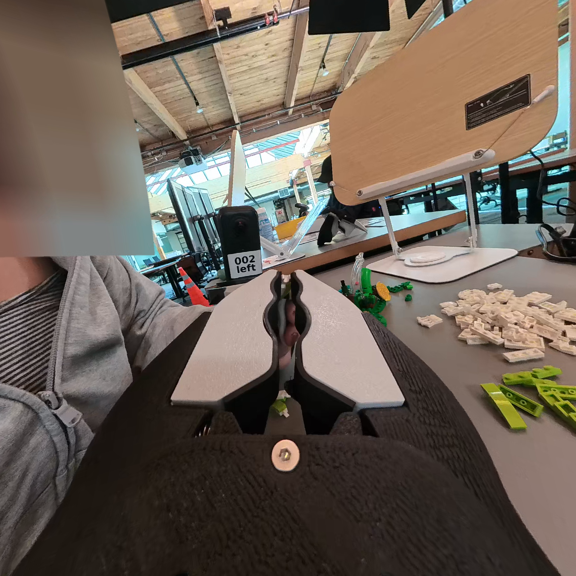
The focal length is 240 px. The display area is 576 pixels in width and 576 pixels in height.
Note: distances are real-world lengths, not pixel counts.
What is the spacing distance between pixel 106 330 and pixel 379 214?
1754 millimetres

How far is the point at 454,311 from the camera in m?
0.274

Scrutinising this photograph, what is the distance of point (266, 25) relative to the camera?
2693 mm

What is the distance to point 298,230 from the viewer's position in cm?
85.4

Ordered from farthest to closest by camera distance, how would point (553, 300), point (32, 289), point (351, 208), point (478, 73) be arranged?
point (351, 208)
point (478, 73)
point (553, 300)
point (32, 289)

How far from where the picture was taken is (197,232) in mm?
1113

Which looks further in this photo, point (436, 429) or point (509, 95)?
point (509, 95)

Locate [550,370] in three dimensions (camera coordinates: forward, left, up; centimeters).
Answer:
(17.2, -18.7, -5.9)

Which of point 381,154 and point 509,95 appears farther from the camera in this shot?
point 381,154

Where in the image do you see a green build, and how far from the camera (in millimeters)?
[370, 296], 339 millimeters

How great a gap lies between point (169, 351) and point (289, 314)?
130mm

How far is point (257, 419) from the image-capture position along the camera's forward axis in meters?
0.213

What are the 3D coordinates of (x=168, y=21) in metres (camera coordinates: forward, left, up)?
(2.810, 1.387, 3.103)

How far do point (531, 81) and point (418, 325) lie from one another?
0.354 meters

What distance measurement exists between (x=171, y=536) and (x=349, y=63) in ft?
21.154

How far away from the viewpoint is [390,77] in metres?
0.437

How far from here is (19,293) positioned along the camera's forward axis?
0.206 metres

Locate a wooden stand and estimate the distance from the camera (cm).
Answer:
(435, 109), 39.3 cm

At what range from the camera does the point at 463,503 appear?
0.143 feet
